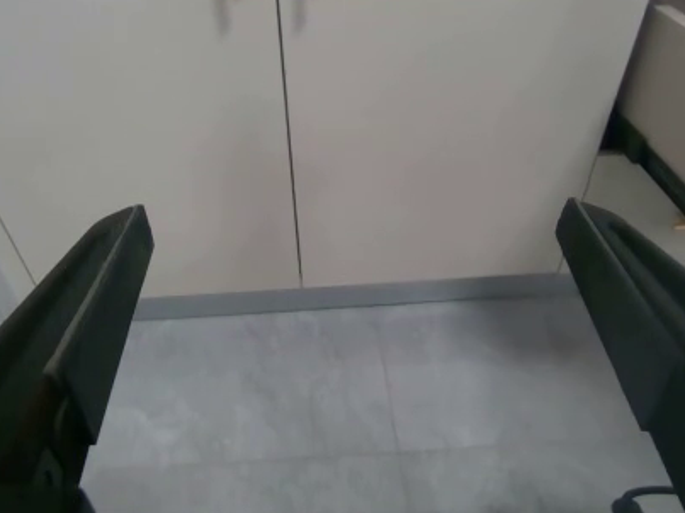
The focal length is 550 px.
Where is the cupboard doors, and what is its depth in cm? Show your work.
Location: (456, 87)
Endpoints: (288, 109), (609, 109)
Span in the image = 609 - 288 = 321 px
Real span ≈ 40.9 cm
Distance = focal length · real span / span in the image = 550 · 40.9 / 321 = 70.1 cm
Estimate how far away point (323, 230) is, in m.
0.816
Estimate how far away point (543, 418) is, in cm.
83.3
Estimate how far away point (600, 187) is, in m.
0.788
